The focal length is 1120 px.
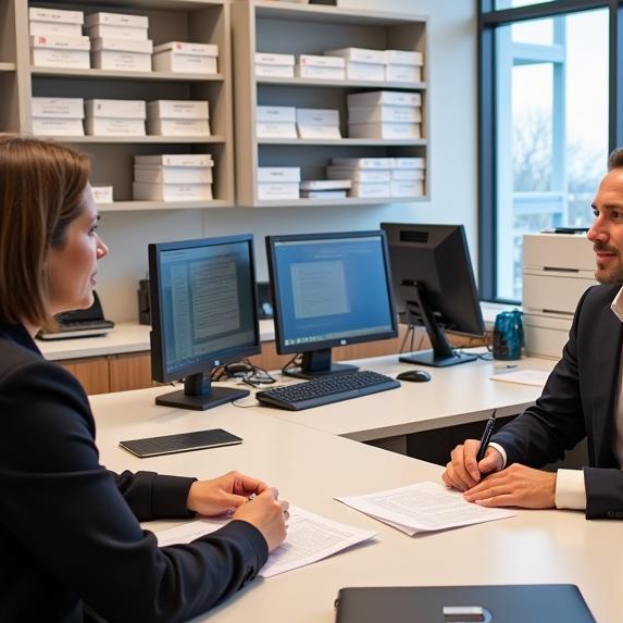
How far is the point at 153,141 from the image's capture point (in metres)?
4.59

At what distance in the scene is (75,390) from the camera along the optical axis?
4.70 ft

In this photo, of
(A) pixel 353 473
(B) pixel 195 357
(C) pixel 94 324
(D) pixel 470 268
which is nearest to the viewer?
(A) pixel 353 473

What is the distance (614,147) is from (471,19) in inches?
45.4

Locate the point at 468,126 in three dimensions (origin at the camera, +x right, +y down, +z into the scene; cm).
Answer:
(82, -96, 579)

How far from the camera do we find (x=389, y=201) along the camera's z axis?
203 inches

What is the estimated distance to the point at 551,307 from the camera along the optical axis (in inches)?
144

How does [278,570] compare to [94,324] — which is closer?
[278,570]

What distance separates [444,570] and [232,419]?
1197 millimetres

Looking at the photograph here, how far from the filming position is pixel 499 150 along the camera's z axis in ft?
19.0

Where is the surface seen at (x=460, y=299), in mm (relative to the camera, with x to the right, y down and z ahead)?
(472, -38, 3526)

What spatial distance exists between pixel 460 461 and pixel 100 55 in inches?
110

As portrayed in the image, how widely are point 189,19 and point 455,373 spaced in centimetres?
226

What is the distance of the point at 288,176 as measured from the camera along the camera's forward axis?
4.86m

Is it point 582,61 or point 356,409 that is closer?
point 356,409

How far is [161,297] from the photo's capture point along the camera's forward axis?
2.75 meters

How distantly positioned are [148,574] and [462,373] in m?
2.14

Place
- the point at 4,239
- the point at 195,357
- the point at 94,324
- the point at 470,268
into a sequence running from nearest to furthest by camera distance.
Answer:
the point at 4,239 → the point at 195,357 → the point at 470,268 → the point at 94,324

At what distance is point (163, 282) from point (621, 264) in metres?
1.13

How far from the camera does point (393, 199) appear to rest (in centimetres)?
518

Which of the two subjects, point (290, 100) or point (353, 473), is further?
point (290, 100)

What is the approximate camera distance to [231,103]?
4702 mm

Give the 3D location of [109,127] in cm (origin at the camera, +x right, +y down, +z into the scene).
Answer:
(-79, -72, 441)
